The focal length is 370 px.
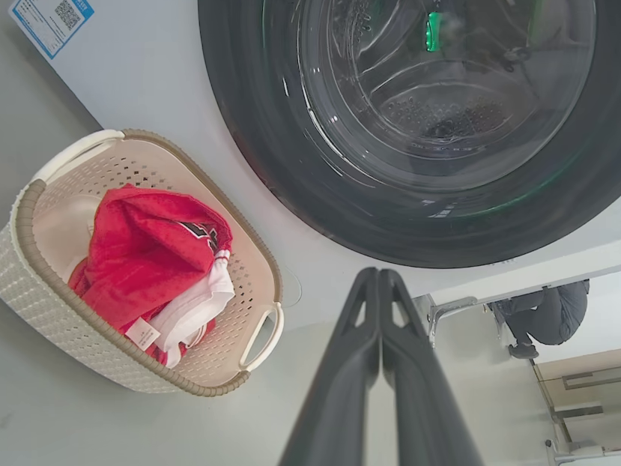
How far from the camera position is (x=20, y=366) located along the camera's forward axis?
0.407 metres

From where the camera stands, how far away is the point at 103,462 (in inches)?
17.75

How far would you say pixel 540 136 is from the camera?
0.365 m

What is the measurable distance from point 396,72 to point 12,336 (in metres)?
0.490

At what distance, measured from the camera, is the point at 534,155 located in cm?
37.0

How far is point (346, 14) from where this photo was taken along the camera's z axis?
1.285ft

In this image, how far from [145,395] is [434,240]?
0.424 meters

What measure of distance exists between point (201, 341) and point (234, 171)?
0.795 ft

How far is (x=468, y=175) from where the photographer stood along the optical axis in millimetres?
407

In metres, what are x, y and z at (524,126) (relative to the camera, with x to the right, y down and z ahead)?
(0.239, -0.120, 0.376)

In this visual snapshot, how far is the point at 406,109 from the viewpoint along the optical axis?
424mm

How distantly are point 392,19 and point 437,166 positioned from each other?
16.9 centimetres

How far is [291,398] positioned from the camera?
2.526 ft

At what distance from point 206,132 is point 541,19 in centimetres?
39.3

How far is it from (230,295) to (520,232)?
0.340m

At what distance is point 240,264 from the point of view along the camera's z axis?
520 millimetres

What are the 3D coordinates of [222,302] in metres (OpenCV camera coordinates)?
(-0.099, 0.081, 0.447)

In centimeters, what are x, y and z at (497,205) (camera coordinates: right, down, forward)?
(21.3, -3.1, 38.8)
